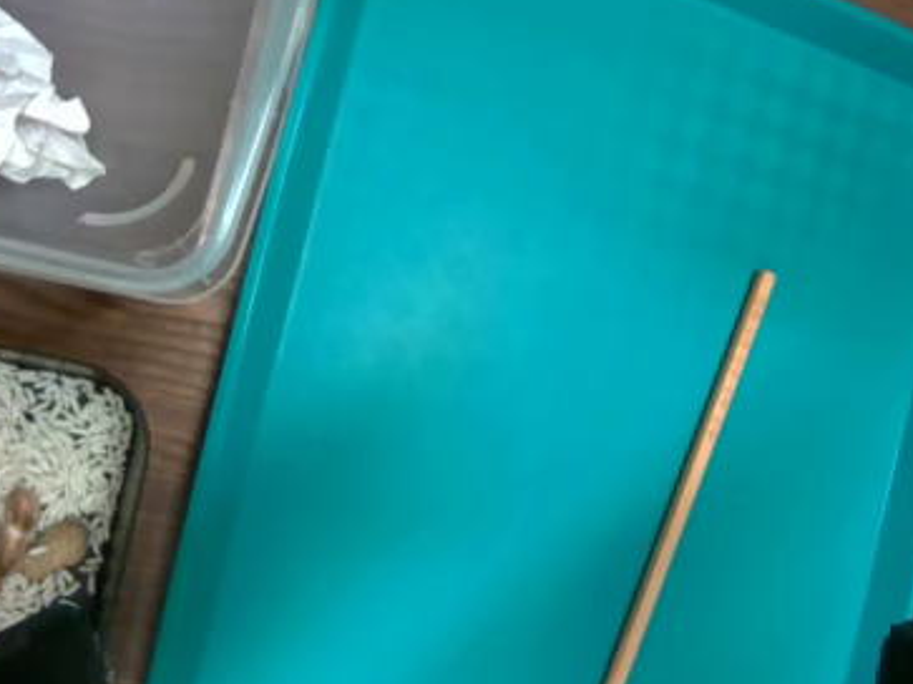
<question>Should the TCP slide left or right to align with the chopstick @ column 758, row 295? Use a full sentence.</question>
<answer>To bring the tool in line with the chopstick @ column 758, row 295, nudge it right.</answer>
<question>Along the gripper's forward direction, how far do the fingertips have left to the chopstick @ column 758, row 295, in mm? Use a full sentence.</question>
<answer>Along the tool axis, the chopstick @ column 758, row 295 sits beyond the tool tip by 243 millimeters.</answer>
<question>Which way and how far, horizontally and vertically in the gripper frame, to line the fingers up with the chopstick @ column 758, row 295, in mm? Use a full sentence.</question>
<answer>The in-plane displacement from the gripper axis to the chopstick @ column 758, row 295 amounts to 110 millimeters to the right and 51 millimeters down.</answer>
